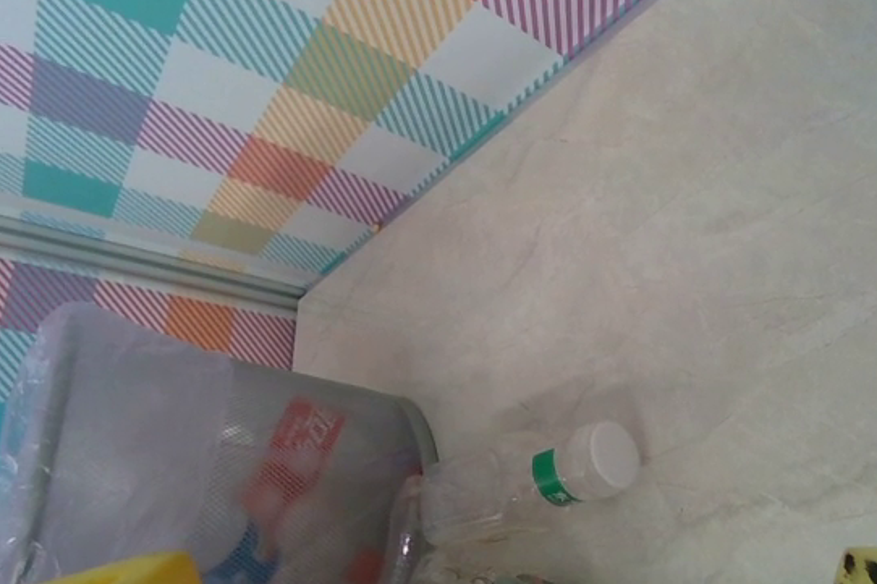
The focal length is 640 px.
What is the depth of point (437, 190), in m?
0.639
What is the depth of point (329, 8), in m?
0.479
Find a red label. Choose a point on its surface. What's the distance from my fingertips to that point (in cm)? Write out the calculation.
Where the fingertips would meet: at (515, 583), depth ≈ 9.3 cm
Red label: at (303, 445), depth ≈ 47.5 cm
Ahead = object depth - fingertip depth = 47.5 - 9.3 = 38.2 cm
Right of the fingertips ≈ -15.3 cm
Down from the fingertips ≈ 4.1 cm
Total distance = √(ahead² + right² + down²) = √(38.2² + (-15.3)² + 4.1²) = 41.4 cm
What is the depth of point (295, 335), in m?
0.971
